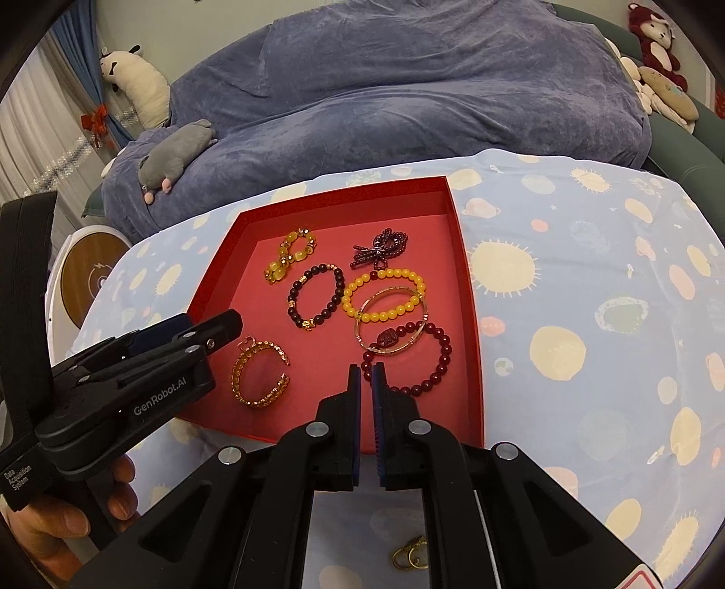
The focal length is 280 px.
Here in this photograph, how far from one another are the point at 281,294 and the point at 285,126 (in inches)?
33.96

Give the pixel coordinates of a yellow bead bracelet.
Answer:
[385, 295]

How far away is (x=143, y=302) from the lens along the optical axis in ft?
1.163

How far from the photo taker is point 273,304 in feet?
0.883

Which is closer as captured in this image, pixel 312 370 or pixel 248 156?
pixel 312 370

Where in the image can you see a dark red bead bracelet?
(437, 358)

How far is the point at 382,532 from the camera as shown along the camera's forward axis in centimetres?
13.5

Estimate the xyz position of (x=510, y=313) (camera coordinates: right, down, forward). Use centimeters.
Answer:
(11.5, 0.7, 20.0)

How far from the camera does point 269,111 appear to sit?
100.0cm

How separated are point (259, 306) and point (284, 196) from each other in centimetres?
21.0

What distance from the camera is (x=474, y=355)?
0.151m

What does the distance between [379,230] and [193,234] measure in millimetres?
356

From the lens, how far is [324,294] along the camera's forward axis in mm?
260

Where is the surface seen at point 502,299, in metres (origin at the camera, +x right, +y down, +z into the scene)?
(0.112, -0.004, 0.209)

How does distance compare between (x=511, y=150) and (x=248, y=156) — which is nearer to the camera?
(x=511, y=150)

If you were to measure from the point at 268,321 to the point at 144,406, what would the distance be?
18.7cm

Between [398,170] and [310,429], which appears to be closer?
[310,429]

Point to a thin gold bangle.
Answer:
[392,324]

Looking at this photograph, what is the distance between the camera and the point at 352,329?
23.0 centimetres

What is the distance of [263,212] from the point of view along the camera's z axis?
0.303 metres

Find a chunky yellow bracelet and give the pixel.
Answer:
(290, 256)
